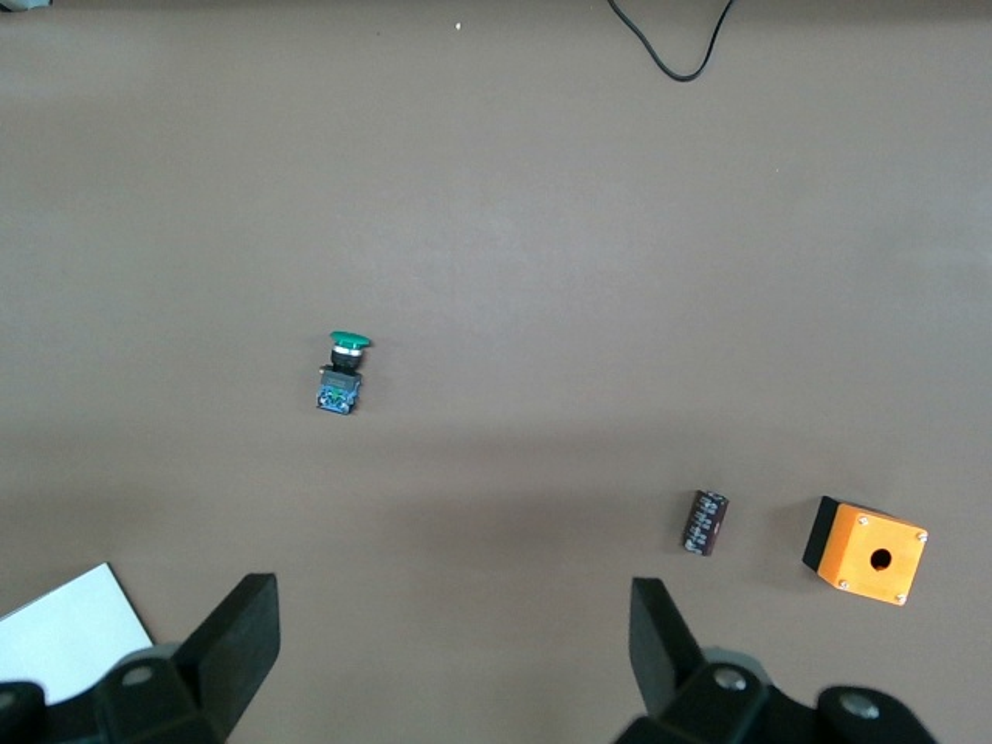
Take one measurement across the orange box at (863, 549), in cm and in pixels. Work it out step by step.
Actual span: about 8.2 cm
Edges: (850, 590), (877, 511)
Span in pixels = sqrt((877 - 850)^2 + (590 - 511)^2) = 83 px
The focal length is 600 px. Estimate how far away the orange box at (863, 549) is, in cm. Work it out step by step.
Distance = focal length * actual span / span in pixels = 600 * 8.2 / 83 = 59.3 cm
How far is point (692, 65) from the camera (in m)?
0.598
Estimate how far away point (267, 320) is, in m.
0.616
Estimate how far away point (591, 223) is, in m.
0.610
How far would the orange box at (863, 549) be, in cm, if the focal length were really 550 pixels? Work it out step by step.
Distance = focal length * actual span / span in pixels = 550 * 8.2 / 83 = 54.3 cm
